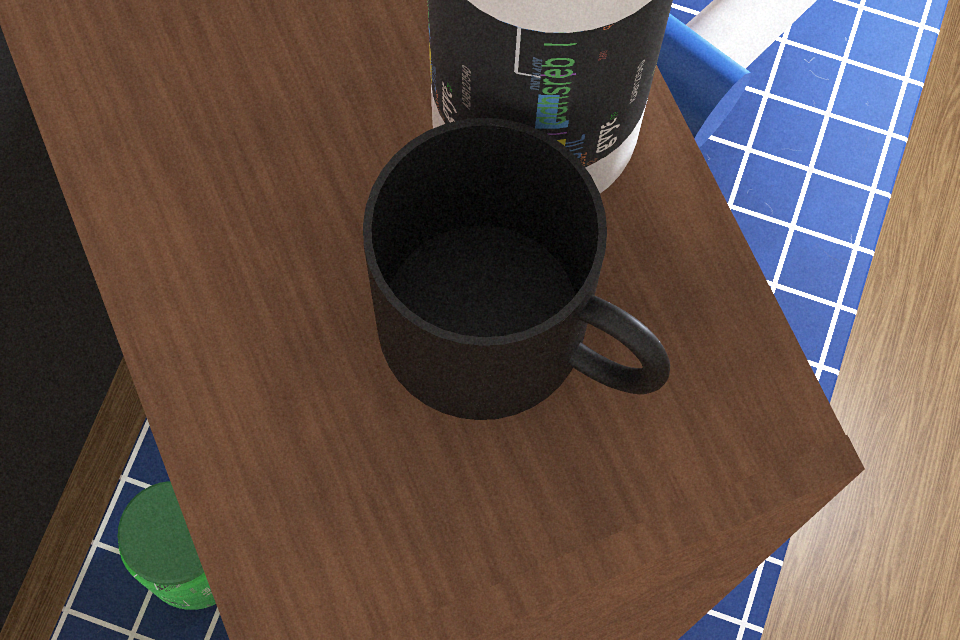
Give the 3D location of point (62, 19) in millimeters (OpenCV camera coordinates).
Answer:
(-180, -130, 683)

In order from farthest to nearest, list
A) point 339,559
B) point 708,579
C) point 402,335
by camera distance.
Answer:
point 708,579 → point 339,559 → point 402,335

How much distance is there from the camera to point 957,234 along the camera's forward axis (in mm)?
2349

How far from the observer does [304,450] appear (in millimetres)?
625

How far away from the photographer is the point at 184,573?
3.800 feet

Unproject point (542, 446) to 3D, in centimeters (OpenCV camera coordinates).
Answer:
(2.5, 5.0, 62.7)

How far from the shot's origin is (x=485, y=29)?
523 millimetres

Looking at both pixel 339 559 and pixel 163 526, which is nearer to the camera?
pixel 339 559

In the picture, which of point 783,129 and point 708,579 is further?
point 783,129

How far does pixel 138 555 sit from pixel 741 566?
0.526 m

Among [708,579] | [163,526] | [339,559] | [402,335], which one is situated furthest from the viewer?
[163,526]

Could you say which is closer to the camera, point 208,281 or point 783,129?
point 208,281

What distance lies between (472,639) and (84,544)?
5.521 ft

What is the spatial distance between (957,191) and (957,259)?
10.9cm

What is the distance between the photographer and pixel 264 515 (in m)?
0.617

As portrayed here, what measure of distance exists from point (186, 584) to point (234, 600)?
58.6 cm

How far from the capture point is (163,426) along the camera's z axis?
628 mm

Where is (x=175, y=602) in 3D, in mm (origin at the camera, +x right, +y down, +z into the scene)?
(-237, 220, 1232)

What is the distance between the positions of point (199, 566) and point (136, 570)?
0.046 meters

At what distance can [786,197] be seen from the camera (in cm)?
139.2

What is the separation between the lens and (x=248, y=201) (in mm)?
658

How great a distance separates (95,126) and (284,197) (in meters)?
0.087

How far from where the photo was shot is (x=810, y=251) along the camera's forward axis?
1376mm
